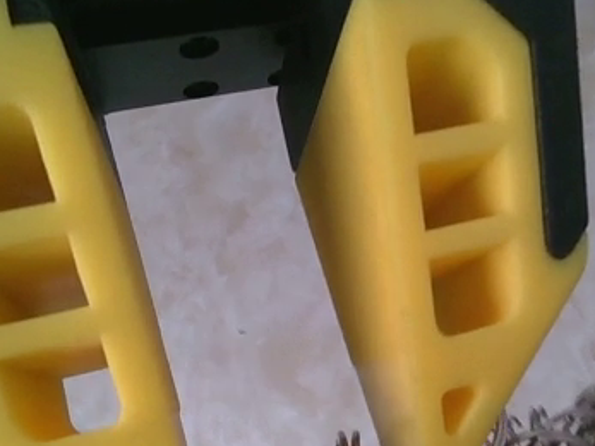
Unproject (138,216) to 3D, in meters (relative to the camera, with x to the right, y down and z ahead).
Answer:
(-0.124, -0.004, 0.543)

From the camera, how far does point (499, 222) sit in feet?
0.26

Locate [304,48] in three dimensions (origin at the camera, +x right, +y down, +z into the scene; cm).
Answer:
(0.1, -2.6, 10.4)

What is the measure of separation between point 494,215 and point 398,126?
0.02 metres

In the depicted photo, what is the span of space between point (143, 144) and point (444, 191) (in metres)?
0.51

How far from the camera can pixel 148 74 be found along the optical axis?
0.12m

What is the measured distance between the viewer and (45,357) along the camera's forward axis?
0.07m

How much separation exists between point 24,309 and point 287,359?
0.38 m

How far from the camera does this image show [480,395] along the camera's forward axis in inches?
3.16

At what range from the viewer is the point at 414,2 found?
0.07 m

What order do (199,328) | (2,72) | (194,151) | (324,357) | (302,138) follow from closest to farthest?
1. (2,72)
2. (302,138)
3. (324,357)
4. (199,328)
5. (194,151)

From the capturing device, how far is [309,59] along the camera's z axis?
0.331 ft

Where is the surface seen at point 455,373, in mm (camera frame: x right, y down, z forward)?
(19, 18, 79)

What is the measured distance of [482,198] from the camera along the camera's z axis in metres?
0.08

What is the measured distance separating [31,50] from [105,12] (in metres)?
0.04

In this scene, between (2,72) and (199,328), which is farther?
(199,328)

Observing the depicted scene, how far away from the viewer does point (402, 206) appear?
0.248 feet

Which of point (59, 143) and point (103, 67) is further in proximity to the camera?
point (103, 67)

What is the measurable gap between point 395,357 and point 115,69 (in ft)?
0.22

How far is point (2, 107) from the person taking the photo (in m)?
0.07

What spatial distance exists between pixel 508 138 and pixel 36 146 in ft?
0.17

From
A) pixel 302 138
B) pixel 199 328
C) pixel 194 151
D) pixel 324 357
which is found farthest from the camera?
pixel 194 151

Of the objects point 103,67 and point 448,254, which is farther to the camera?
point 103,67
